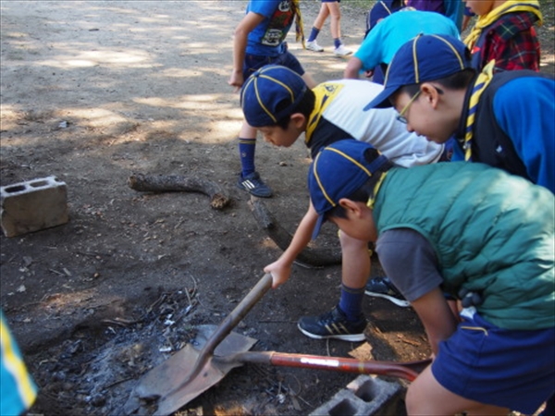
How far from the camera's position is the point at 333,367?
2320 millimetres

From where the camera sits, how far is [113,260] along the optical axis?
349 cm

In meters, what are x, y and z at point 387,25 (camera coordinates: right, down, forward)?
(0.63, -1.06, 3.16)

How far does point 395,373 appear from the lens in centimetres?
227

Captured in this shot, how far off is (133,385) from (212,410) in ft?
1.34

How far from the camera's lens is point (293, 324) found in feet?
9.90

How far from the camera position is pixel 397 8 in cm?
429

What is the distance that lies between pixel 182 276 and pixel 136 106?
10.4 feet

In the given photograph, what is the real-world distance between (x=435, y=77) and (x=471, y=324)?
86 cm

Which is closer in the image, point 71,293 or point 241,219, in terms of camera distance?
point 71,293

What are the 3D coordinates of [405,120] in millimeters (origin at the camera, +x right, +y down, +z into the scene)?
(504, -344, 2148)

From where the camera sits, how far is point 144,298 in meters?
3.15

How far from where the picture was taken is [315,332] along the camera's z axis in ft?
9.48

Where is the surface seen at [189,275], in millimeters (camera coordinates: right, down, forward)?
(-543, 412, 3357)

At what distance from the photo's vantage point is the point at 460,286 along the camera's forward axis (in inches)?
68.2

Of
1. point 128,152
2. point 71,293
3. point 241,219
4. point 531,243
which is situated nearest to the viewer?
point 531,243

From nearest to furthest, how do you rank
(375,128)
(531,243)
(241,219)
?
(531,243)
(375,128)
(241,219)

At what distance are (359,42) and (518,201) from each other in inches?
321

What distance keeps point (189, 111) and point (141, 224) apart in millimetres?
2359

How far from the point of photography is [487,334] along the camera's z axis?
169 centimetres

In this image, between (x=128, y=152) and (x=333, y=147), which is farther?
(x=128, y=152)

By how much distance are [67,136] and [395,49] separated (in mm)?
3267

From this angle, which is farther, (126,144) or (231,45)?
(231,45)
